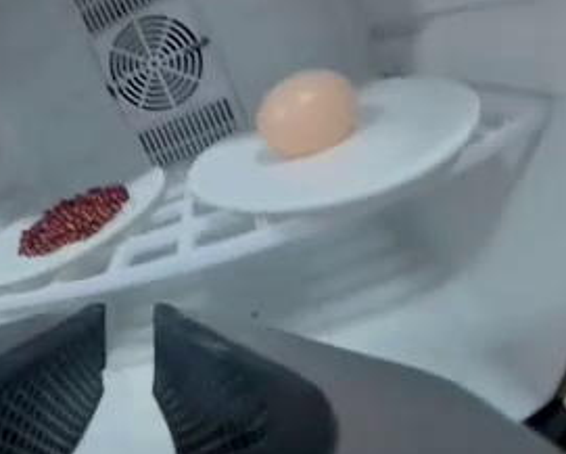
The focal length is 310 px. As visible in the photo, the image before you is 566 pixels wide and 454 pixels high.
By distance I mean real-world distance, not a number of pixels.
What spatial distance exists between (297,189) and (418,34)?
0.464 ft

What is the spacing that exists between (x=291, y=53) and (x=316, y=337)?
239 mm

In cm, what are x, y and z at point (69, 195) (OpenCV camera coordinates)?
(-20.7, -2.4, 26.4)

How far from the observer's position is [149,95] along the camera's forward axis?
0.768 ft

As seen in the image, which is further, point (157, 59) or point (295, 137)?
point (157, 59)

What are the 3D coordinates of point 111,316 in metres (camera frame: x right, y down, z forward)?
(-0.186, 0.114, 0.333)

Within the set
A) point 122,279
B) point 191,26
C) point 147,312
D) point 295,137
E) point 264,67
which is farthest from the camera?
point 147,312

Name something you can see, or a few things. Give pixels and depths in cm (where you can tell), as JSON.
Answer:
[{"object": "egg plate", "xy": [408, 134], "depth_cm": 16.2}, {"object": "red-food plate", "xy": [72, 220]}]

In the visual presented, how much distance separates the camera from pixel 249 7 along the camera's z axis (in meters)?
0.22

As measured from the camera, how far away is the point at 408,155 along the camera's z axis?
148mm

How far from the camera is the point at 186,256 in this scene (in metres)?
0.13

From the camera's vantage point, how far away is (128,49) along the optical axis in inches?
8.31

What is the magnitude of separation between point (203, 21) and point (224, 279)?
9.87 inches

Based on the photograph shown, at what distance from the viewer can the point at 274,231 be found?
13.0cm

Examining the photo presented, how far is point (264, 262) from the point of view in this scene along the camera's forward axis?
0.34 metres

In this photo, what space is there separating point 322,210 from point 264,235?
2.4 cm

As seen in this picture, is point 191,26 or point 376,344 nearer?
point 191,26

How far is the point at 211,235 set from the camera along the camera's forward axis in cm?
14.4
